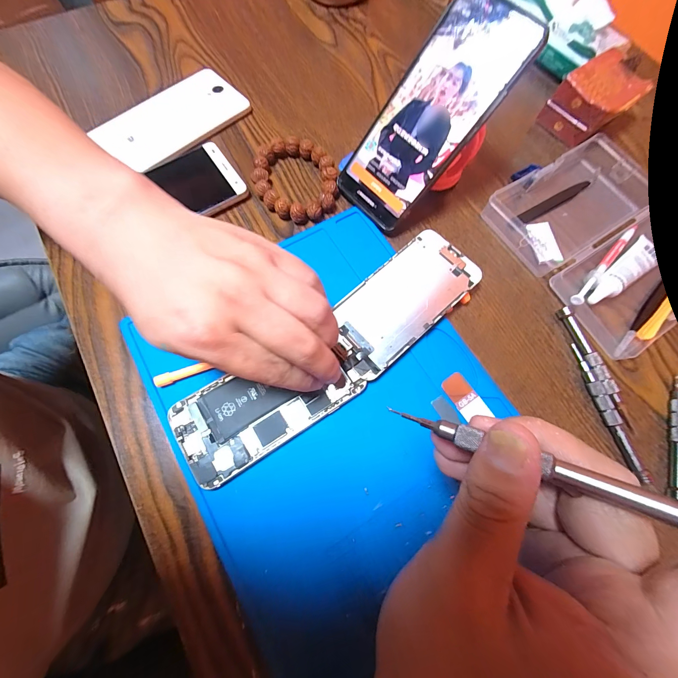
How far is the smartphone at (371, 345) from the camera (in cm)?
23.5
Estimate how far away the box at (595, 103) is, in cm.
31.3
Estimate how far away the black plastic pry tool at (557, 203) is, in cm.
29.2
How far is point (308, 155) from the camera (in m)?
0.279
